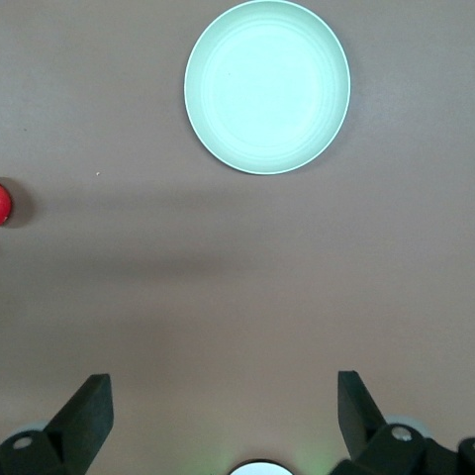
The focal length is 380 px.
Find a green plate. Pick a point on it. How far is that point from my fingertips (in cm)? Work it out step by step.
Where the fingertips would meet: at (225, 378), depth ≈ 16.4 cm
Green plate: at (266, 76), depth ≈ 53.1 cm
Ahead = object depth − fingertip depth = 53.1 − 16.4 = 36.7 cm
Right of the fingertips ≈ 3.3 cm
Down from the fingertips ≈ -28.6 cm
Straight-line distance = √(ahead² + right² + down²) = √(36.7² + 3.3² + (-28.6)²) = 46.6 cm
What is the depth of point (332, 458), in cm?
68.5
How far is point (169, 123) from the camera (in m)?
0.55
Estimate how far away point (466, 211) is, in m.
0.57
